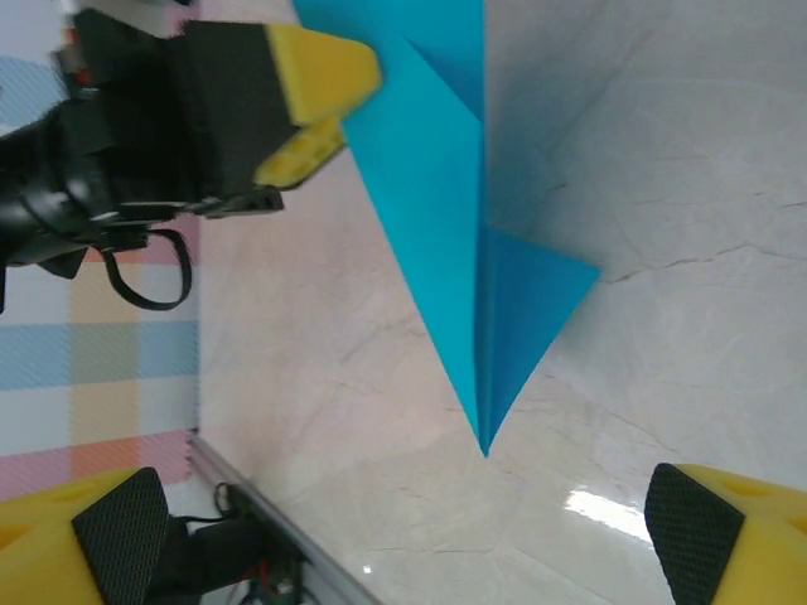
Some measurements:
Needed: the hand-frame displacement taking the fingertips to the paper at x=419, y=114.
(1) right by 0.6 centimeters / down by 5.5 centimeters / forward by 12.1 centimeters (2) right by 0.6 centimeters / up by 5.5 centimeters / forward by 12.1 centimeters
2
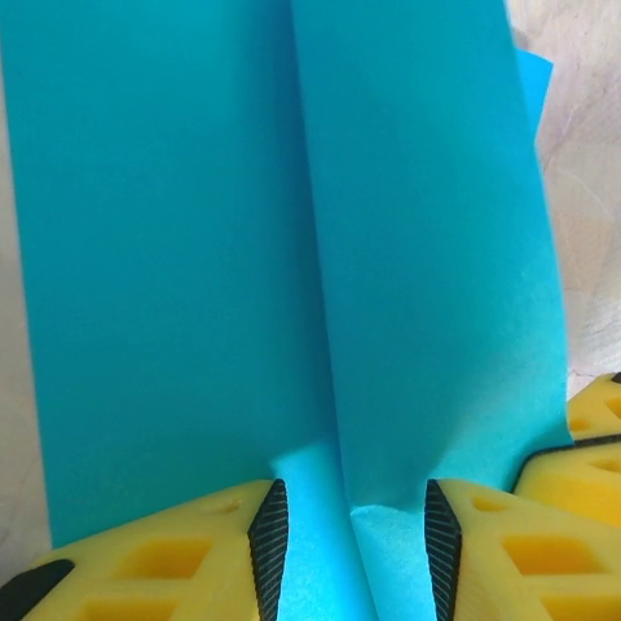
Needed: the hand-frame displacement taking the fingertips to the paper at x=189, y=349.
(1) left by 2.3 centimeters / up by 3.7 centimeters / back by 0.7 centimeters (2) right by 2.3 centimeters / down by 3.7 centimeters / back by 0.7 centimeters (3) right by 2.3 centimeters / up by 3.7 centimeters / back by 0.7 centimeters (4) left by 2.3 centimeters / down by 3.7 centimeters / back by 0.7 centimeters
1
